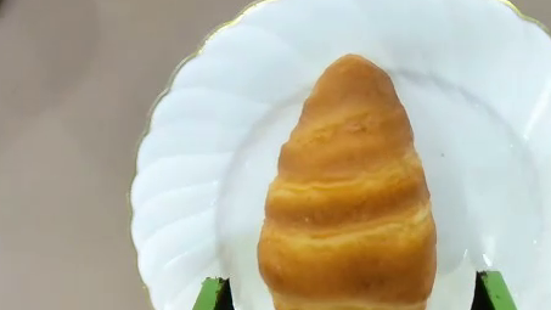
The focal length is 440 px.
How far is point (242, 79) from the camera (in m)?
0.167
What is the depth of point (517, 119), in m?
0.166
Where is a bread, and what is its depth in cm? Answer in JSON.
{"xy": [348, 217], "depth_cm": 14.5}
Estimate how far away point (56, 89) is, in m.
0.184
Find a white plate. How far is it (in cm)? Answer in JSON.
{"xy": [528, 96], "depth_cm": 16.2}
